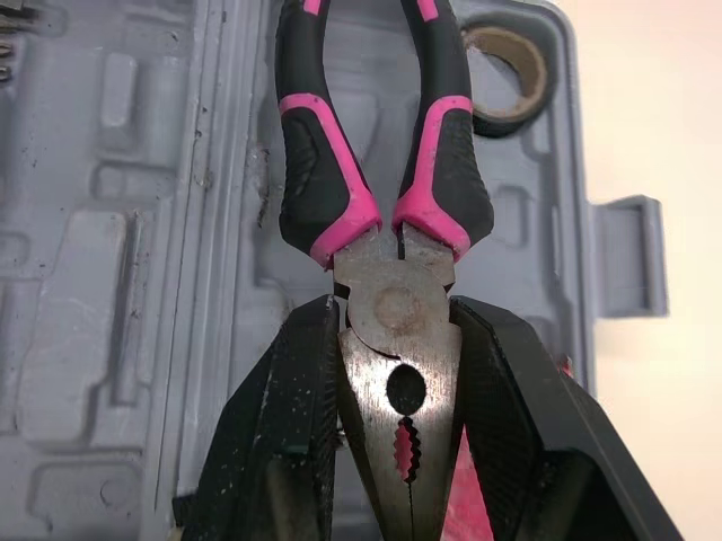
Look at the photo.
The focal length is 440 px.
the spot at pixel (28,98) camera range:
134 millimeters
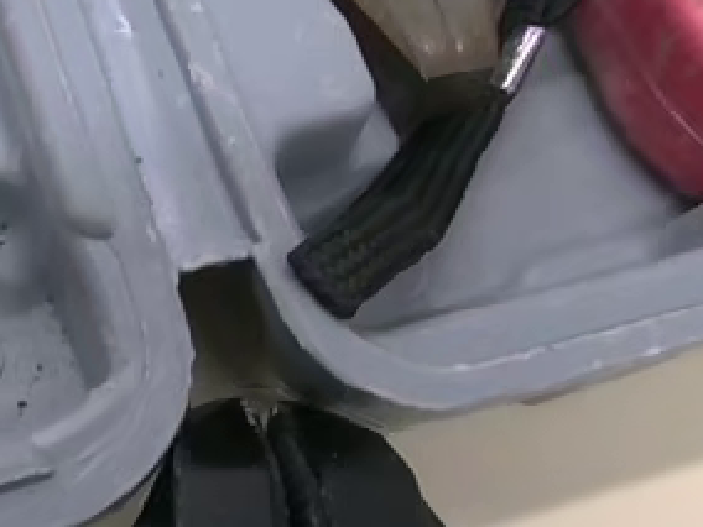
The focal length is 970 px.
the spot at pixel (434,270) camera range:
110 millimeters
